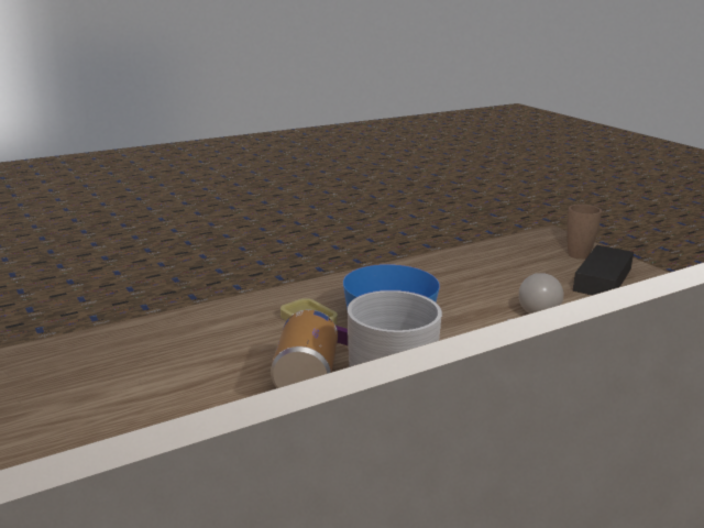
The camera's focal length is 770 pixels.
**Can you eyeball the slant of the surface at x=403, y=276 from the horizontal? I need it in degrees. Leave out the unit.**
81

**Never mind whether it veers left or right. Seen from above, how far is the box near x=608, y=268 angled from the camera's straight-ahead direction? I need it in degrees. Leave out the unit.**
29

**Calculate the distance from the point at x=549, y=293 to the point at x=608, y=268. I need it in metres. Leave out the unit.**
0.187

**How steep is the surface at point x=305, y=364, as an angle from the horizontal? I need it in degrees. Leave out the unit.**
90

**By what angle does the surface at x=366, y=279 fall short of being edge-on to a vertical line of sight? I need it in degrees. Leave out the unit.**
9

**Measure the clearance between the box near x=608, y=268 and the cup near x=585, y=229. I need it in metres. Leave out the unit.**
0.013

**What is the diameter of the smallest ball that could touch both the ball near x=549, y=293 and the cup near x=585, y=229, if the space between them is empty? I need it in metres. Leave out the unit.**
0.220

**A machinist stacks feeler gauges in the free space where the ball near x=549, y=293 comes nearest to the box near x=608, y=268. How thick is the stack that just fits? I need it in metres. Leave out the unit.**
0.084

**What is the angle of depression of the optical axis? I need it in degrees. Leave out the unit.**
23

